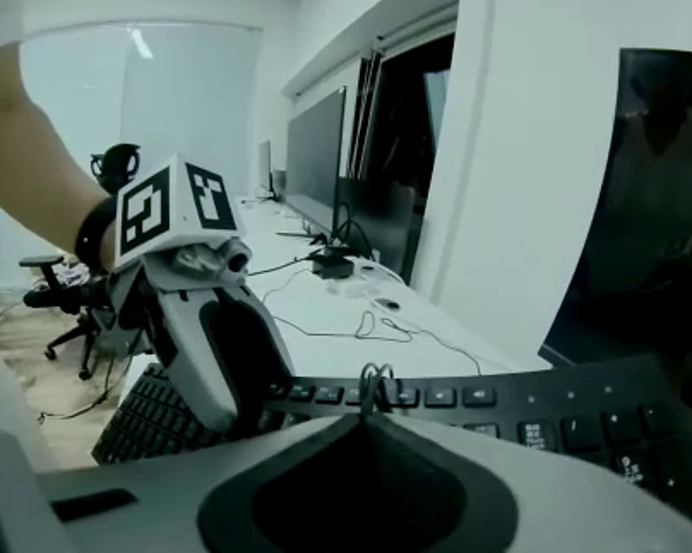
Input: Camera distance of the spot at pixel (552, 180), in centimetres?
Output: It's about 39.0 centimetres away.
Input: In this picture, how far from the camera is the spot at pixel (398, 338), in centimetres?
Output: 45.8 centimetres, roughly.
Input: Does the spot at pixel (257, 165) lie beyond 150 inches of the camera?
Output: no
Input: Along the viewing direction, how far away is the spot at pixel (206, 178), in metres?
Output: About 0.191 metres from the camera.
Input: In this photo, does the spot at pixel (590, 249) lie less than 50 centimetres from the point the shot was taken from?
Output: yes
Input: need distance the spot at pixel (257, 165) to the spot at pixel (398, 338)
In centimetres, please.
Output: Approximately 243.7 centimetres.
